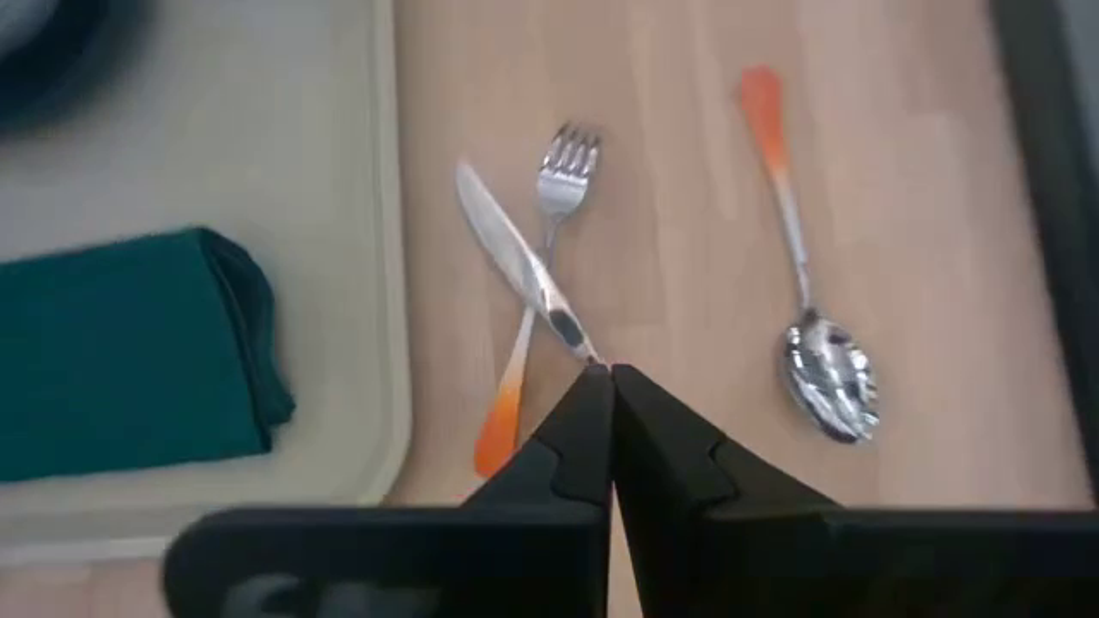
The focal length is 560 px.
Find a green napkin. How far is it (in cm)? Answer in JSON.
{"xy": [143, 385], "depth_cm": 27.6}
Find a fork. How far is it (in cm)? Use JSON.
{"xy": [567, 170], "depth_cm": 28.8}
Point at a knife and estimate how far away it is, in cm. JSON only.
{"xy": [524, 272], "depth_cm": 28.9}
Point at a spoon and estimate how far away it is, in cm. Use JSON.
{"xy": [826, 363], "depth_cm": 26.8}
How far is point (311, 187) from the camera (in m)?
0.313
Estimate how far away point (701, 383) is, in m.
0.288
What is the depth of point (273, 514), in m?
0.034
